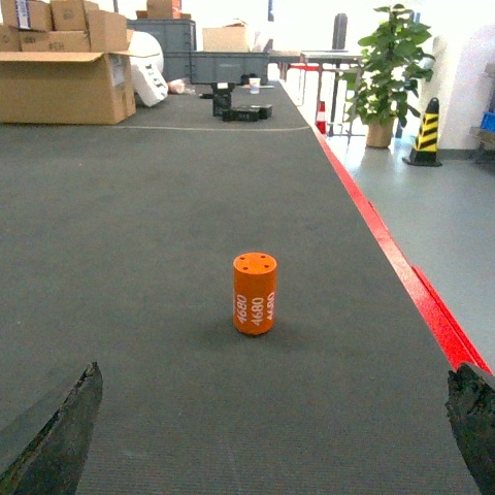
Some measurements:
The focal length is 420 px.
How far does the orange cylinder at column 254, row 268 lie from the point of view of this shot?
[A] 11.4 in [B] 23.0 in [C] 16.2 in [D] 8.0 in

C

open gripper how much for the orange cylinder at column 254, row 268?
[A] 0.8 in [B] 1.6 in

B

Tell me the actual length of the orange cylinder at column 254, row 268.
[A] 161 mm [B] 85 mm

B

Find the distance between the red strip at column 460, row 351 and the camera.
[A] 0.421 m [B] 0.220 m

A

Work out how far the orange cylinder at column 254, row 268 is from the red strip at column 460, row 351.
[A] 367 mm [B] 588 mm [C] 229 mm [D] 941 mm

C

